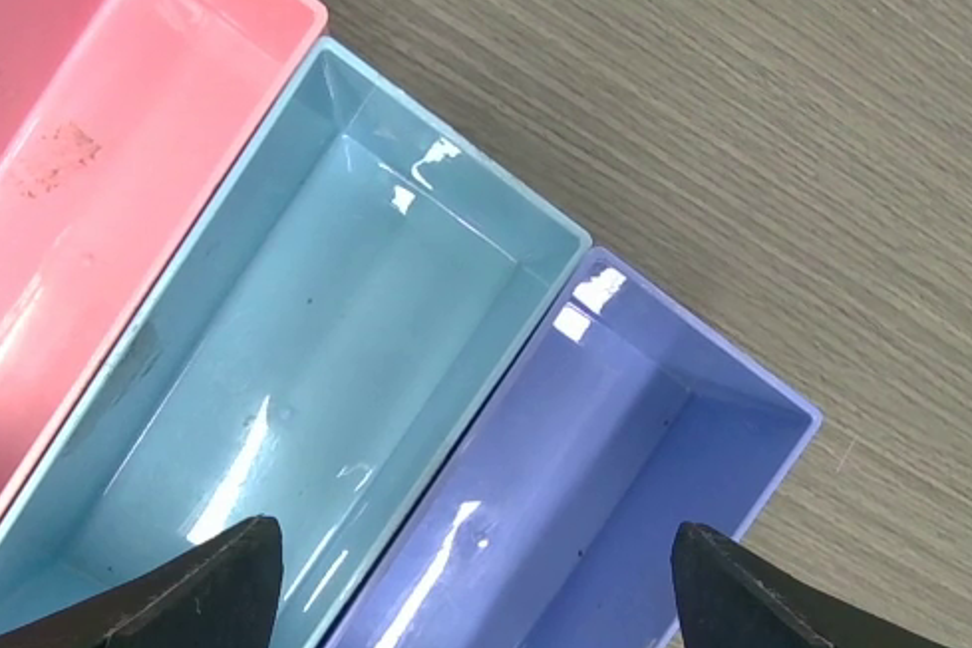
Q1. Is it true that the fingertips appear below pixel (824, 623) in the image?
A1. No.

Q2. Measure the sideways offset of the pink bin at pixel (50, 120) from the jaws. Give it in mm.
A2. 123 left

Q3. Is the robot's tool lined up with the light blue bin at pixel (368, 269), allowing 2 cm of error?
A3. No.

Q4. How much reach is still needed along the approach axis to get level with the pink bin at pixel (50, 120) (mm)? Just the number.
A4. 129

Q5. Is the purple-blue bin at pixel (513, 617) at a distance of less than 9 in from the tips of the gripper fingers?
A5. Yes.

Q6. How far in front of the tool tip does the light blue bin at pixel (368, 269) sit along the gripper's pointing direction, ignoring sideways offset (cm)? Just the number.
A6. 11.2

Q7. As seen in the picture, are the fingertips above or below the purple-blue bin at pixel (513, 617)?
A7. Above.

